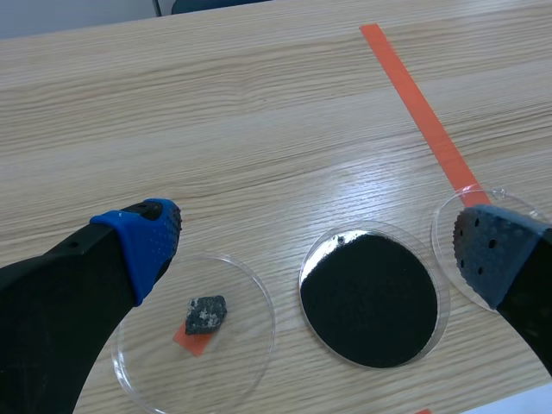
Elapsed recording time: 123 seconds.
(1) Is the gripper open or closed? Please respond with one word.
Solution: Open
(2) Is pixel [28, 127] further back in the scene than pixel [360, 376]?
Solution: Yes.
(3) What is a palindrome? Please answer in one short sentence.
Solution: A palindrome is a word or phrase that reads the same forwards and backwards.
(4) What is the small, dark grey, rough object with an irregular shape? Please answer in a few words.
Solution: A stone
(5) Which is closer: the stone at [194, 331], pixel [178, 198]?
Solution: stone at [194, 331]
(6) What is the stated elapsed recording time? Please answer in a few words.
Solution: 123 seconds
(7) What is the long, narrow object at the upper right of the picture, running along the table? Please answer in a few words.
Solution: A strip of orange tape
